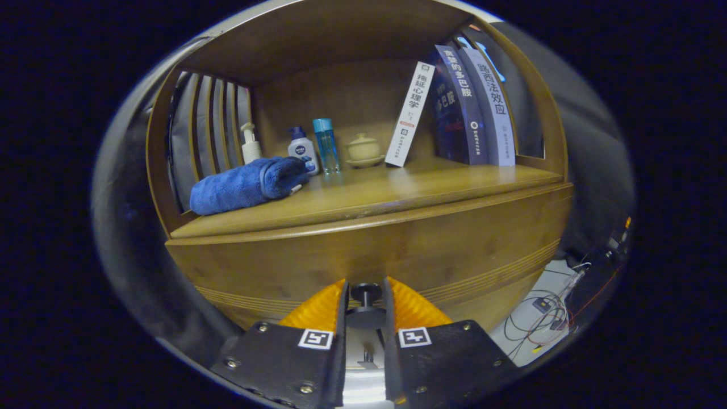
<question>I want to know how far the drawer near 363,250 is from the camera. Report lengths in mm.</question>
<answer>141 mm.</answer>
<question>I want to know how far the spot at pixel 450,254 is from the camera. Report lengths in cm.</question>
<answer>14.4 cm.</answer>
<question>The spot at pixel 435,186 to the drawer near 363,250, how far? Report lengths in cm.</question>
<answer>9.0 cm.</answer>
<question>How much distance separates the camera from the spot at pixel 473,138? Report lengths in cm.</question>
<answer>22.7 cm.</answer>
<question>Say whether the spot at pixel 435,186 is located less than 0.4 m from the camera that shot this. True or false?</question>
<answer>True.</answer>
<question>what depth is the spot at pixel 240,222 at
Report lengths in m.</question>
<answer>0.151 m.</answer>
